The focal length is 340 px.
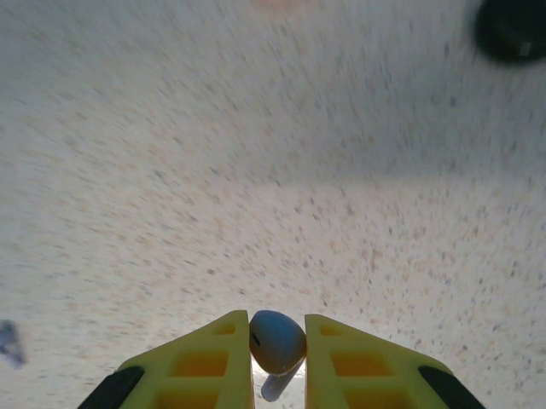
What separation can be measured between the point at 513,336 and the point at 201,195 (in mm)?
205

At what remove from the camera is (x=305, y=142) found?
0.687ft

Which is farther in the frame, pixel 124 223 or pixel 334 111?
pixel 124 223

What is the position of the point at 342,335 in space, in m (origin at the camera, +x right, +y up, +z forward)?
(0.016, -0.029, 0.077)

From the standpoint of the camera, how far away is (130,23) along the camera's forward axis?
0.752 feet

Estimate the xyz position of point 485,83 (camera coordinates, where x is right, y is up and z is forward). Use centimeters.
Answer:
(12.2, 7.2, 19.1)

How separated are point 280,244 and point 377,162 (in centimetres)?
7.8

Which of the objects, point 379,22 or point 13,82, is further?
point 13,82

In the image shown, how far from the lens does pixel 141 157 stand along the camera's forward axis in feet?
0.750

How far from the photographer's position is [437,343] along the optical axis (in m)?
0.197

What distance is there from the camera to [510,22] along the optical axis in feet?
0.563

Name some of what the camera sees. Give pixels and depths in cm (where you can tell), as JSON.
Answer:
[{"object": "loose earbud", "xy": [8, 341]}, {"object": "lilac earbud", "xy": [277, 339], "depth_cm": 8.3}]

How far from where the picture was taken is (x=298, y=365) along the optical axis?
8.6 centimetres

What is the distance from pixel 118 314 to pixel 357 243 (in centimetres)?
17.2

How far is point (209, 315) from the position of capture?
221 mm

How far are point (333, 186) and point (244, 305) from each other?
9.6cm

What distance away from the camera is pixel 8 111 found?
24.7 cm
